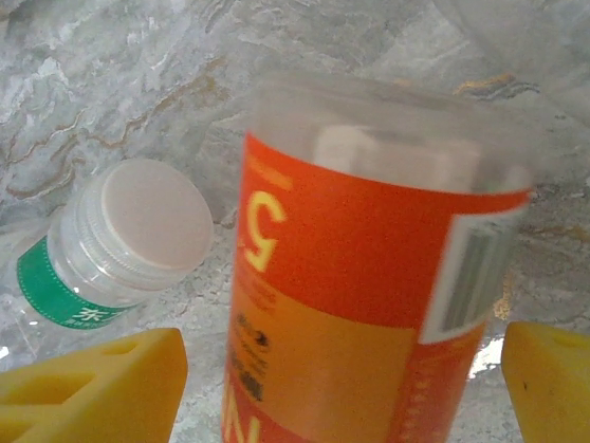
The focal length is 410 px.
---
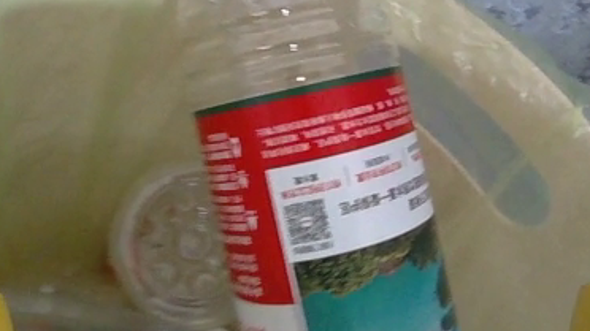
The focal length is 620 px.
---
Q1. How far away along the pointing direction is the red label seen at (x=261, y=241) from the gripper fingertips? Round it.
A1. around 6 cm

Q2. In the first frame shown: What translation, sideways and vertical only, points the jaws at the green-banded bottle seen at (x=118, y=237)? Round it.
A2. left by 6 cm / up by 1 cm

